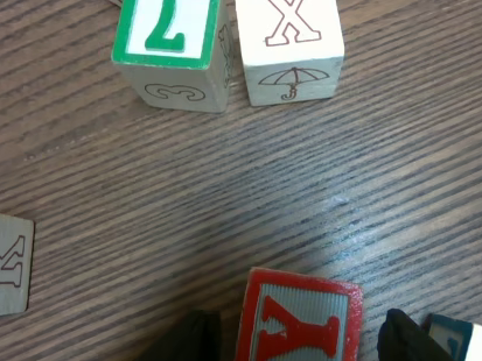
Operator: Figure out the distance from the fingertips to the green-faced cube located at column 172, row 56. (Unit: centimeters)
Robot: 8.3 cm
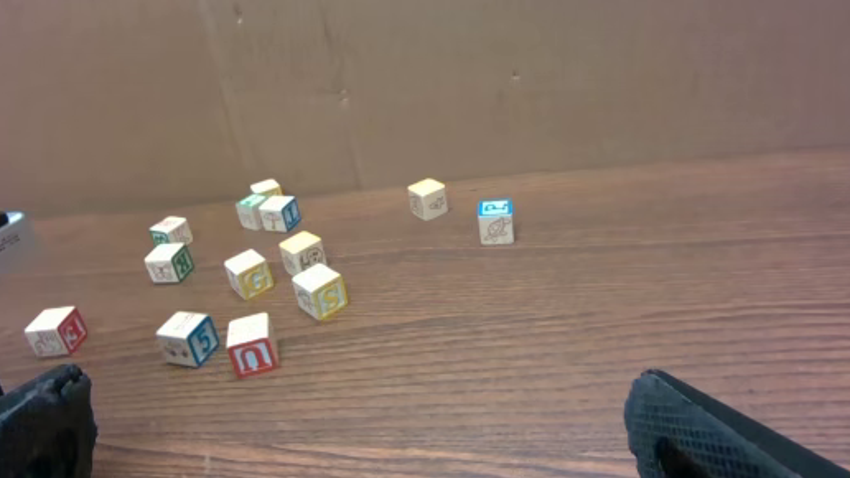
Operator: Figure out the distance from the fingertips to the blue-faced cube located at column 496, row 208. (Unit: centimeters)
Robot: 40.4 cm
